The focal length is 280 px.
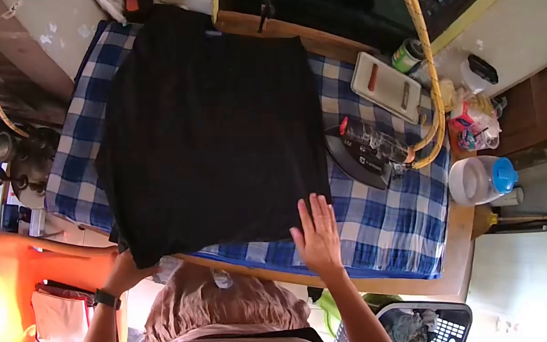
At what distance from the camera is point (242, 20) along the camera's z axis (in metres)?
0.69

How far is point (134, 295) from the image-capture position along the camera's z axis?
4.168 feet

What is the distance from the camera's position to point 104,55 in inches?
22.04

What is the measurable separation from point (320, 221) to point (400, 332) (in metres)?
0.71

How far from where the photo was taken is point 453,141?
29.53 inches

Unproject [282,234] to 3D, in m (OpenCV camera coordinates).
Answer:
(0.021, 0.134, 0.580)

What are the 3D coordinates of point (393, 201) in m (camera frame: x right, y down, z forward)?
(0.300, 0.075, 0.647)

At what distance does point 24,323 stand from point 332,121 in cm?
127.7

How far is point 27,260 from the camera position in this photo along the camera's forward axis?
0.64 meters

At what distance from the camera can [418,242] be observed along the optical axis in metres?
0.63

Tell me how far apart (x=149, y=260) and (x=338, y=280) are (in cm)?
37.3

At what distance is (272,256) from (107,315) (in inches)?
14.04

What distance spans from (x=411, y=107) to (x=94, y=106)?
0.81 meters

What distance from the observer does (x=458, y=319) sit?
80.1 centimetres

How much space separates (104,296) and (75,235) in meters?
1.02

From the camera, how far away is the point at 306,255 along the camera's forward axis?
51.7cm

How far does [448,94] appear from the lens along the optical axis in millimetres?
662

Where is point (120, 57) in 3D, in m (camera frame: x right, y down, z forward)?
(-0.373, -0.282, 0.570)
